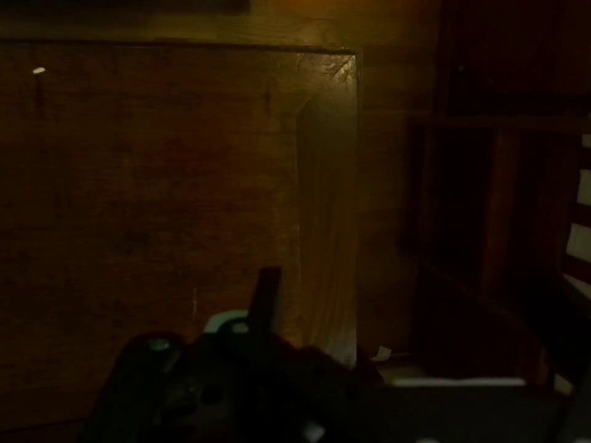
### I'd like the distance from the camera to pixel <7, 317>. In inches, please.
16.2in from the camera.

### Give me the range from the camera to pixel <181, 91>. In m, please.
The depth is 0.393m.

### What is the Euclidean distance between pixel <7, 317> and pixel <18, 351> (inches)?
The distance is about 1.3in.

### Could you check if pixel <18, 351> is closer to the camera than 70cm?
yes

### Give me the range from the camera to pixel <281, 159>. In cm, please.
About 41.9cm.

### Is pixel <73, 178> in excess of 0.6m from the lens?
no

